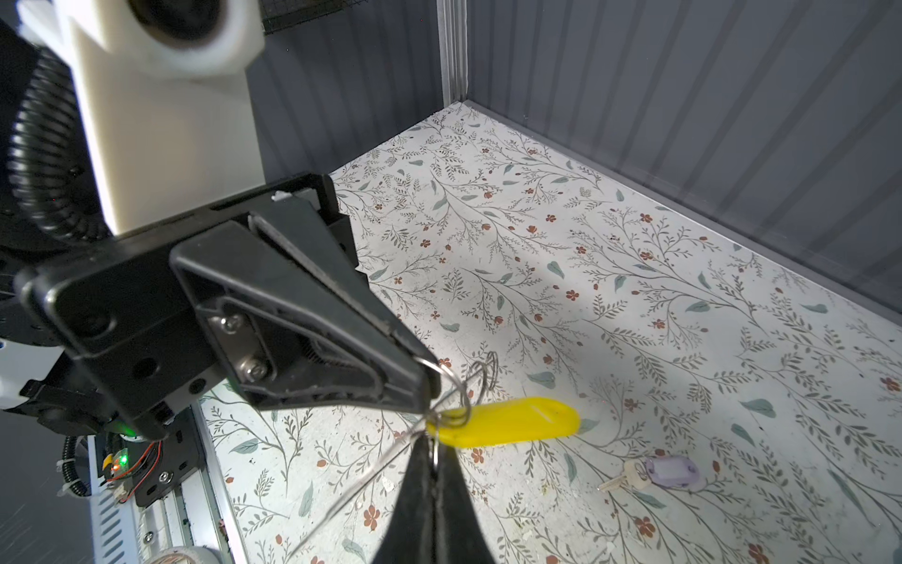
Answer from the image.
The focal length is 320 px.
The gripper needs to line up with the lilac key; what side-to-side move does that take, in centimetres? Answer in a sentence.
To be in line with the lilac key, the fingertips should slide 23.4 cm right.
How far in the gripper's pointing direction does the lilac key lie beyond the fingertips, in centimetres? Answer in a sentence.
The approach depth from the fingertips to the lilac key is about 14.1 cm.
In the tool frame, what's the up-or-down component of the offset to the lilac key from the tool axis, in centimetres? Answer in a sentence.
On the wrist cam picture, the lilac key is away from where the fingers aim, vertically, by 21.5 cm down.
